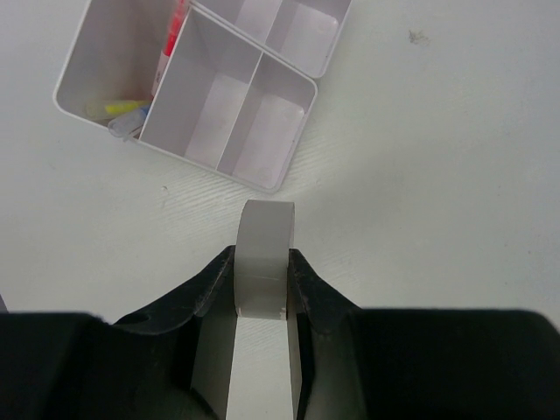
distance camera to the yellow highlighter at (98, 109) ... 22.2 centimetres
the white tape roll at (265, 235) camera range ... 13.3 centimetres
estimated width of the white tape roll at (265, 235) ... 2.0 centimetres
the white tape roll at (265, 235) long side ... 4.8 centimetres
